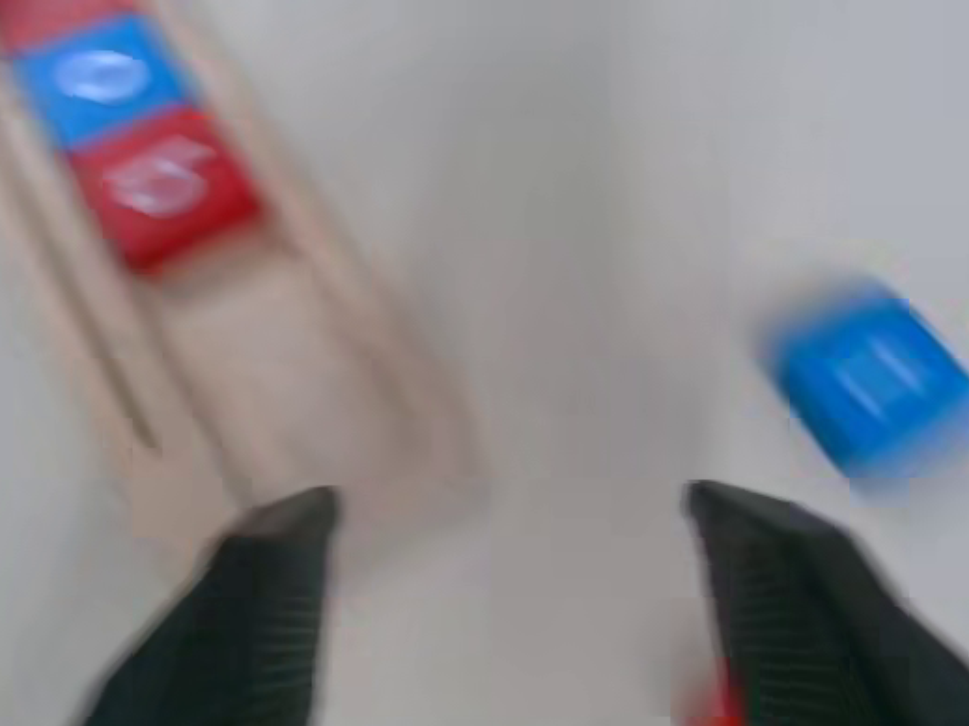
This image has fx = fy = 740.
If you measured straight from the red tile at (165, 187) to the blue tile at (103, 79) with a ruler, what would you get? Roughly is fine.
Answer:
Straight line: 29 mm.
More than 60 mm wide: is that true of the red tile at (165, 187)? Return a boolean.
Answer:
false
